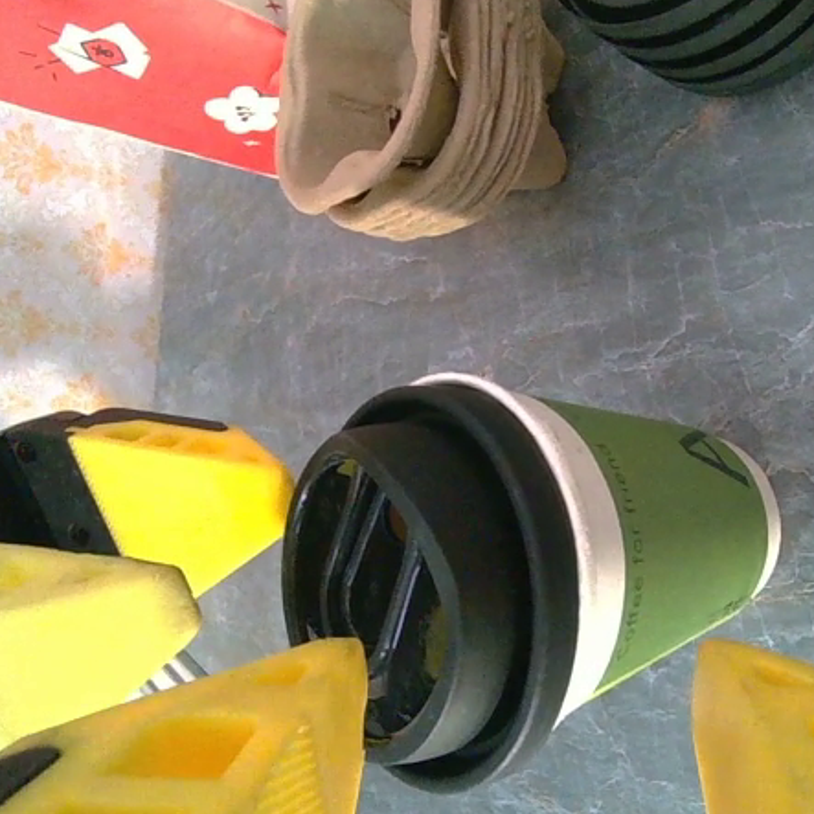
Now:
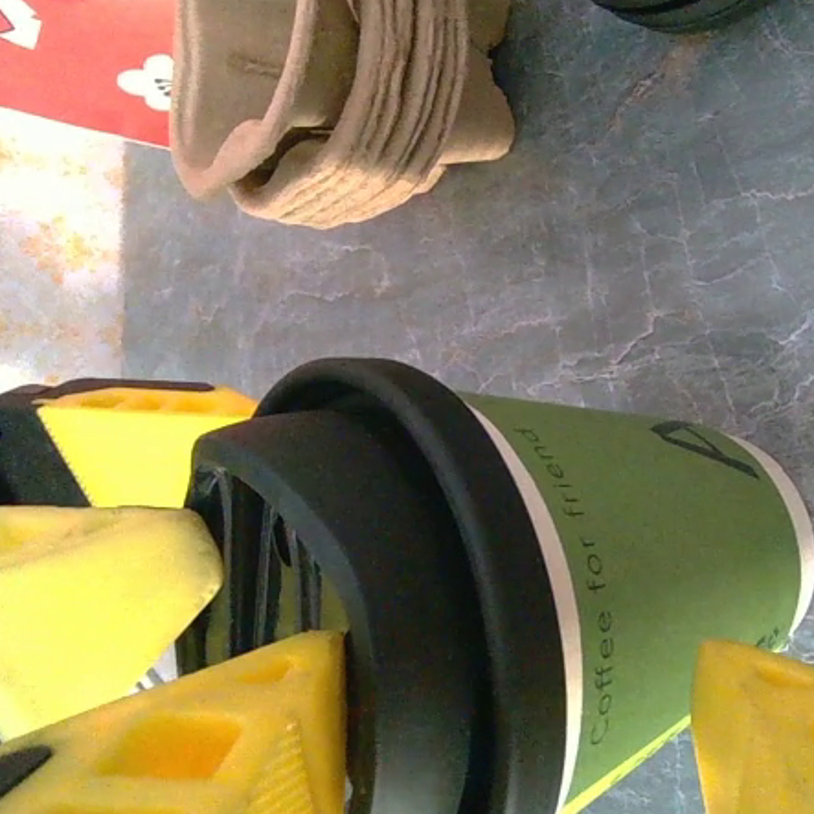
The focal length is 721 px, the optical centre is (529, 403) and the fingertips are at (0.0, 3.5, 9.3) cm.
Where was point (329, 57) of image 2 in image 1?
[435, 104]
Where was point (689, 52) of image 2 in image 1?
[719, 109]
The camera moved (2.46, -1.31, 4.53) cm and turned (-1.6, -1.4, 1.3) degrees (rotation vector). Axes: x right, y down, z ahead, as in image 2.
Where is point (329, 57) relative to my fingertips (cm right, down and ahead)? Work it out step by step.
In image 1: (435, 104)
Lens distortion: small
Corrected for the turn = (435, 104) rotated by (1.6, 1.4, -1.3) degrees = (445, 83)
Disparity in x = 445 - 329 = 116 px
Pixels from centre = 445 - 529 = -84 px
Depth = (focal length * move right - pixels from centre * move ahead) / disparity = (721 * 2.46 - (-84) * 4.53) / 116 = (1773.66 - (-380.52)) / 116 = 2154.18 / 116 = 18.6 cm
Right of the camera = (x - centre x) * depth / focal length = (329 - 529) * 18.6 / 721 = -5.2 cm
Down from the camera = (y - centre y) * depth / focal length = (57 - 403) * 18.6 / 721 = -8.9 cm
From the fingertips = (right, down, depth) - fingertips = (-5.2, -8.9, 18.6) - (0.0, 3.5, 9.3) = (-5.2, -12.4, 9.3) cm
Would closing now pinch that exact spot? no
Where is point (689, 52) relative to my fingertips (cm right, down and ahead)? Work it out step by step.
In image 1: (719, 109)
Lens distortion: small
Corrected for the turn = (719, 109) rotated by (1.6, 1.4, -1.3) degrees = (733, 79)
Disparity in x = 733 - 689 = 44 px
Pixels from centre = 733 - 529 = 204 px
Depth = (focal length * move right - pixels from centre * move ahead) / disparity = (721 * 2.46 - 204 * 4.53) / 44 = (1773.66 - 924.12) / 44 = 849.54 / 44 = 19.3 cm
Right of the camera: about 4.3 cm
Down from the camera: about -9.5 cm
From the fingertips = (right, down, depth) - fingertips = (4.3, -9.5, 19.3) - (0.0, 3.5, 9.3) = (4.3, -13.0, 10.0) cm
Would closing now pinch that exact spot? no
